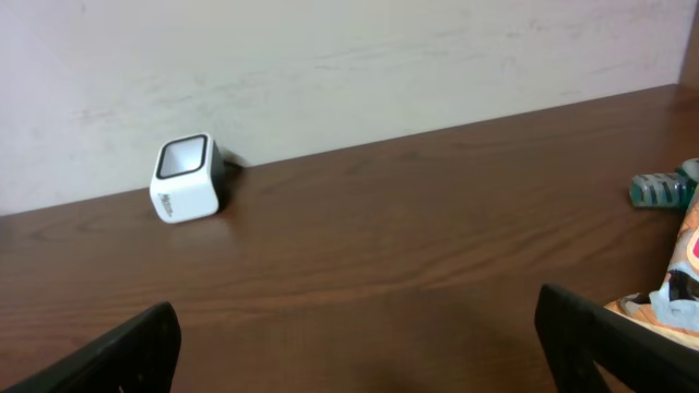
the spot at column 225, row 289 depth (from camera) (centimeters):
37
